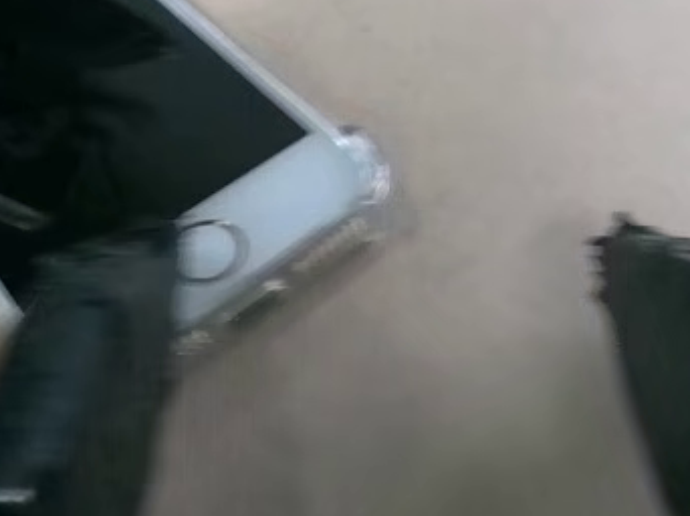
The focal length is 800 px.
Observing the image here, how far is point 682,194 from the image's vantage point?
12.0 centimetres

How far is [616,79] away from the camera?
13.4 centimetres

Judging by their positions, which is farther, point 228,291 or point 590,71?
point 590,71

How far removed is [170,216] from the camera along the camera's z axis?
0.11m

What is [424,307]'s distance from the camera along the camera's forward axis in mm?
109

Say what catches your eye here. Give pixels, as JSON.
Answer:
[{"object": "clear plastic phone case", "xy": [360, 164]}, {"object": "white smartphone", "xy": [69, 103]}]

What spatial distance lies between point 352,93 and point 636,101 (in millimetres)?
47

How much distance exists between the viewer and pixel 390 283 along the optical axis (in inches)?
4.39

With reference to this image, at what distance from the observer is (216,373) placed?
103mm

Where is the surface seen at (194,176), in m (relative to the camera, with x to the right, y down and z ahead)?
(-0.022, -0.012, 0.115)

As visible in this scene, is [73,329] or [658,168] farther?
[658,168]

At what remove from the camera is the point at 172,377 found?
0.10 m

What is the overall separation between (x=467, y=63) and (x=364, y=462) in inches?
2.89

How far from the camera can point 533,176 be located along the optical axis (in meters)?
0.12

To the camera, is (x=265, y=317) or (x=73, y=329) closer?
(x=73, y=329)

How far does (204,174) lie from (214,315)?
0.075 feet

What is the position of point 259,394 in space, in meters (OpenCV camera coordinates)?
(-0.011, 0.017, 0.102)
